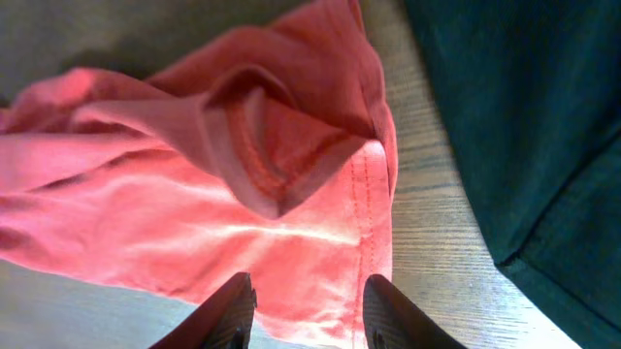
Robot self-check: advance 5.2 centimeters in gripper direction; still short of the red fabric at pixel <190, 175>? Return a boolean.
True

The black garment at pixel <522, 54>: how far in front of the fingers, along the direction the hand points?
Only counting the approach direction, the black garment at pixel <522, 54> is forward of the fingertip plane by 3.2 centimeters.

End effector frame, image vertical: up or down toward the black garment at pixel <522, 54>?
For the fingers to point right at the black garment at pixel <522, 54>, the wrist-cam view says move up.

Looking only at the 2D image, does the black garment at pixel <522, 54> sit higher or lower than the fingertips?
The black garment at pixel <522, 54> is higher in the 2D image.

